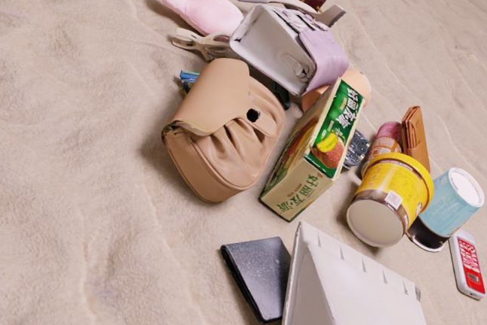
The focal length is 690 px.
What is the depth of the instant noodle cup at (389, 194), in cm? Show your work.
Edges: (418, 161), (356, 237)
True size: about 15.3 cm
Size in the image = sqrt((418 - 356)^2 + (237 - 161)^2) = 98 px
Depth = focal length * true size / size in the image = 690 * 15.3 / 98 = 107.7 cm
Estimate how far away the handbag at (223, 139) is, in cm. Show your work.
Edges: (262, 84), (192, 191)
True size: about 17.7 cm
Size in the image = sqrt((262 - 192)^2 + (191 - 84)^2) = 128 px
Depth = focal length * true size / size in the image = 690 * 17.7 / 128 = 95.4 cm
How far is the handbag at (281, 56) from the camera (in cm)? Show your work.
Edges: (247, 13), (338, 77)
True size: about 17.8 cm
Size in the image = sqrt((338 - 247)^2 + (77 - 13)^2) = 111 px
Depth = focal length * true size / size in the image = 690 * 17.8 / 111 = 110.6 cm
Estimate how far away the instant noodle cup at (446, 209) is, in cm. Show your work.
Edges: (472, 177), (412, 242)
True size: about 15.0 cm
Size in the image = sqrt((472 - 412)^2 + (242 - 177)^2) = 88 px
Depth = focal length * true size / size in the image = 690 * 15.0 / 88 = 117.6 cm
